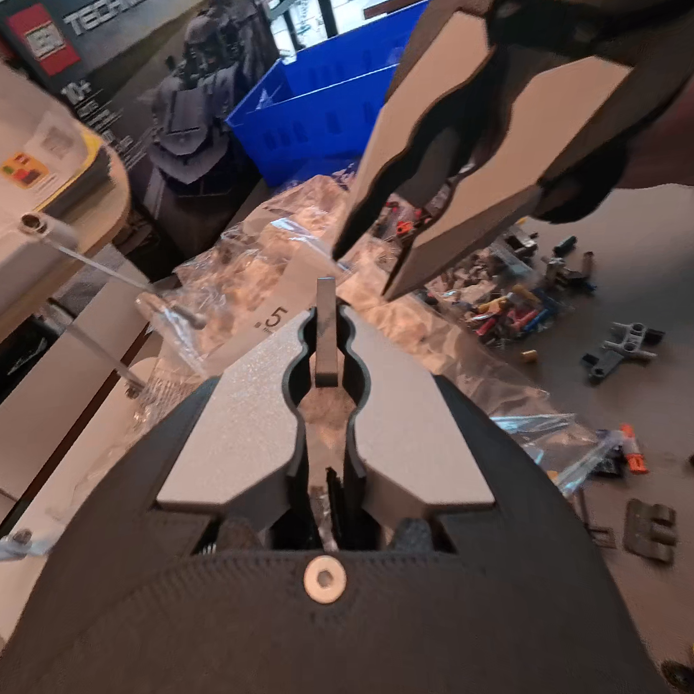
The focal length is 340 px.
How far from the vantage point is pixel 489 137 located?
159 millimetres

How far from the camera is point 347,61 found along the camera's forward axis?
1.693ft

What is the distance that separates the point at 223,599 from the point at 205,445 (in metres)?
0.033

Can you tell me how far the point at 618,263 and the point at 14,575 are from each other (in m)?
0.509

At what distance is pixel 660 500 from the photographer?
0.172m

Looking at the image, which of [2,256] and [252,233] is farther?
[252,233]

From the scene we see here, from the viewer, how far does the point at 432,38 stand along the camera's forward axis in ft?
0.443

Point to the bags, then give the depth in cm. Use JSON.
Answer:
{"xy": [248, 274], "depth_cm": 32.0}

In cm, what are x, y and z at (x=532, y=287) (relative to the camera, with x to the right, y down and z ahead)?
(13.4, -4.3, 25.4)

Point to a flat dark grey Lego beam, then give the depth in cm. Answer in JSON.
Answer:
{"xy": [325, 348], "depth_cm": 12.1}

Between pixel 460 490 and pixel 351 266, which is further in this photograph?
pixel 351 266

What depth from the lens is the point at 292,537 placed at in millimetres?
192

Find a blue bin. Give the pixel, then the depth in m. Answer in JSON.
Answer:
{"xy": [317, 118], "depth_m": 0.404}

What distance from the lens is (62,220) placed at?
0.584 feet

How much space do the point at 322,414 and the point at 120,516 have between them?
6.89 inches

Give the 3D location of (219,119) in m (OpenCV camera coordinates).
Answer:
(-0.177, -0.312, 0.453)

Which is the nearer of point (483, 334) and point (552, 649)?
point (552, 649)

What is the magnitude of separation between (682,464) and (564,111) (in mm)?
177

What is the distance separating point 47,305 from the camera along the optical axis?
0.208 m

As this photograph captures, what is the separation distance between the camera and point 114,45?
1.059 feet
